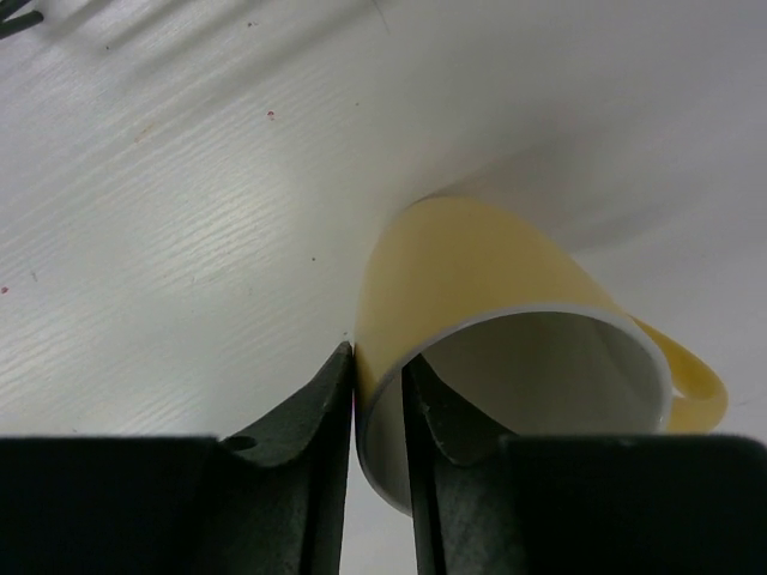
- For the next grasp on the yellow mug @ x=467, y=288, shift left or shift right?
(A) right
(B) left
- A
